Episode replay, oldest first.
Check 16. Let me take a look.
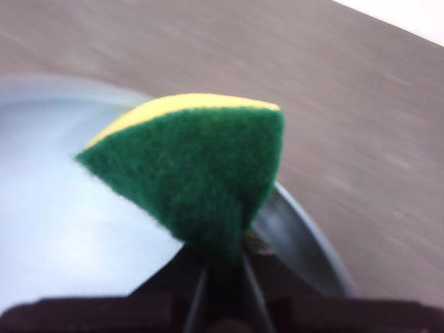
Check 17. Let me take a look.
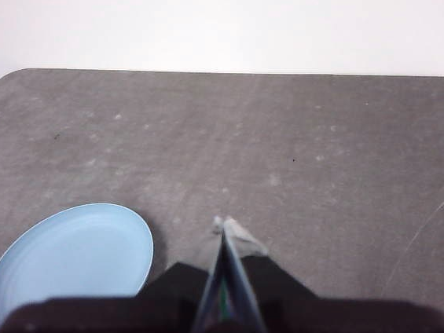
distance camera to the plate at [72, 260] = 46.5 cm
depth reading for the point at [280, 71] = 79.4 cm
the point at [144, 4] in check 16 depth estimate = 50.3 cm
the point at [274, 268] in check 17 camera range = 9.4 cm
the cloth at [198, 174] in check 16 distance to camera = 9.2 cm
